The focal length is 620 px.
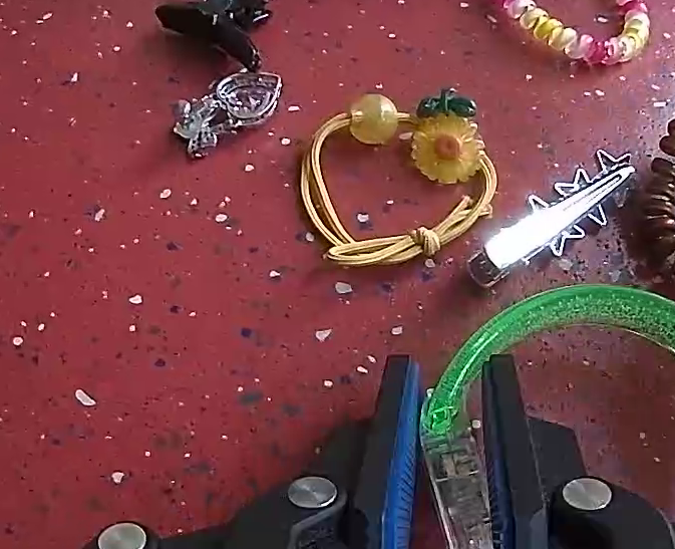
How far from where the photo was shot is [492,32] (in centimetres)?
19.2

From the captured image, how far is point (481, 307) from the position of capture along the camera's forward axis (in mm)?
145

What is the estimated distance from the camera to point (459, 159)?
157 millimetres

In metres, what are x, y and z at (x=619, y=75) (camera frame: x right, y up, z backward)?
(0.094, 0.067, -0.186)

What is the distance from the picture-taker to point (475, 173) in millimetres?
163

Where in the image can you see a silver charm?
(231, 111)

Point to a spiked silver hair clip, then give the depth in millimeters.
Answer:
(552,222), 148 millimeters

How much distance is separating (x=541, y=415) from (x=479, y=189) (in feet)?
0.205

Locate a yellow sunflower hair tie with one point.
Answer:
(386, 192)

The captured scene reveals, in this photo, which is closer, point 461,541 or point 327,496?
point 327,496

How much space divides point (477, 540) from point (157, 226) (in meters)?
0.105

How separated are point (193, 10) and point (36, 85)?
2.28 inches

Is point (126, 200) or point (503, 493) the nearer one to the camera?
point (503, 493)

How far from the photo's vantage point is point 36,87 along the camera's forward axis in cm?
17.7

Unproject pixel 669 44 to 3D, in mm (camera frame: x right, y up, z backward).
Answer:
(123, 86, -196)

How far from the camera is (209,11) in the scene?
0.169 meters

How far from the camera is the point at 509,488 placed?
7.8cm

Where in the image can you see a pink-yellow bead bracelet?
[567, 11]

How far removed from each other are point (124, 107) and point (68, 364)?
78 mm

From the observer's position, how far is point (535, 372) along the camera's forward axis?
138 mm

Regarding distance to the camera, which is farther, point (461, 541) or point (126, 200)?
point (126, 200)
